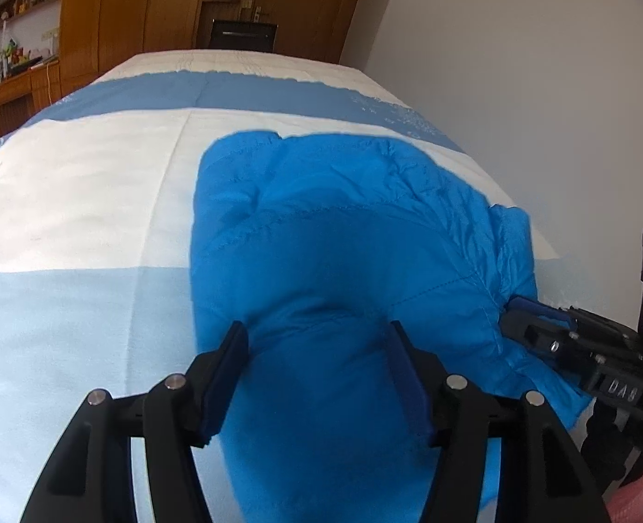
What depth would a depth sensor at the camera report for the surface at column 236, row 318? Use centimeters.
11.9 centimeters.
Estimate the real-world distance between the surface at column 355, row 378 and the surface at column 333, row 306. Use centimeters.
3.4 centimeters.
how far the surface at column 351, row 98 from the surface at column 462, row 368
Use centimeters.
67.3 centimeters.
